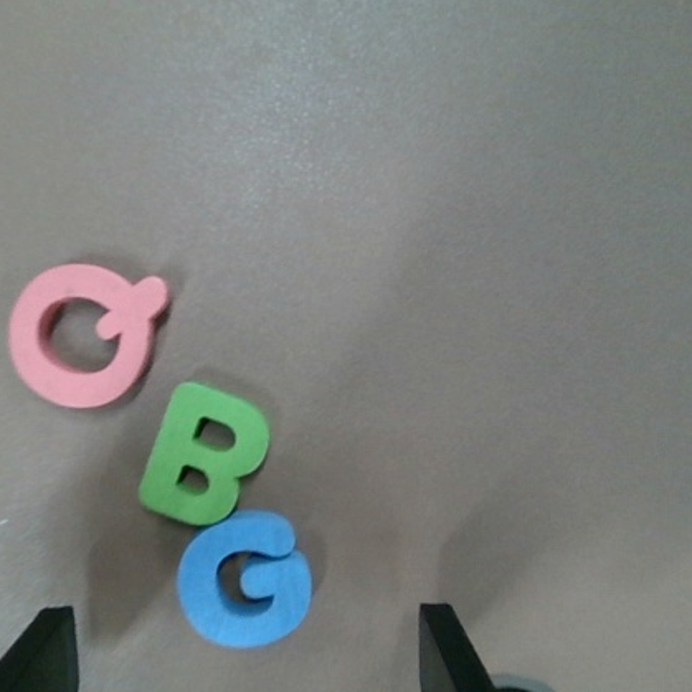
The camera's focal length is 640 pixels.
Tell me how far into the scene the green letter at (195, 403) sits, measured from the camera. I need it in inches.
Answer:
5.7
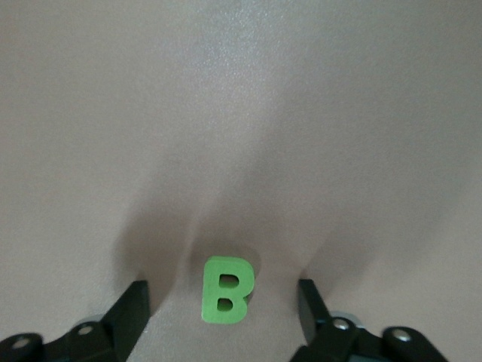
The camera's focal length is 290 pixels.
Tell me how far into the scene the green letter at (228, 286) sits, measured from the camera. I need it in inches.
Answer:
5.5
